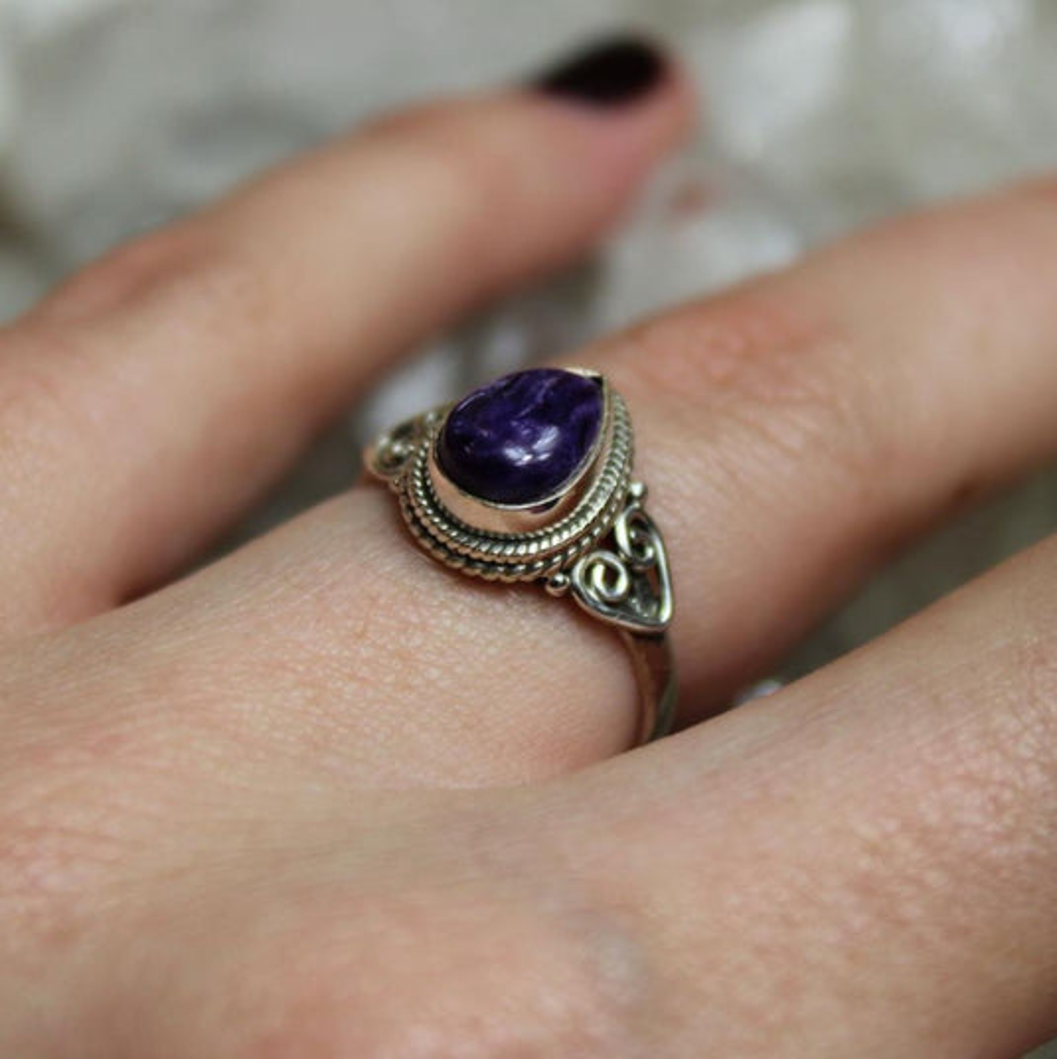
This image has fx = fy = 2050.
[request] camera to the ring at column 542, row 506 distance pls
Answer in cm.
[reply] Approximately 10.0 cm.
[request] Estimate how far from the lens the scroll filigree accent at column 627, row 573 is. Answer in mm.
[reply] Close to 102 mm.
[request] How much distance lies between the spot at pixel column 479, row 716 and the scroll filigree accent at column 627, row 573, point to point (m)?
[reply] 0.010 m
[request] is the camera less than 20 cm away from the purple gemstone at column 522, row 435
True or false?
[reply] True
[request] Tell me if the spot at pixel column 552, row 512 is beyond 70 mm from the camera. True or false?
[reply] True
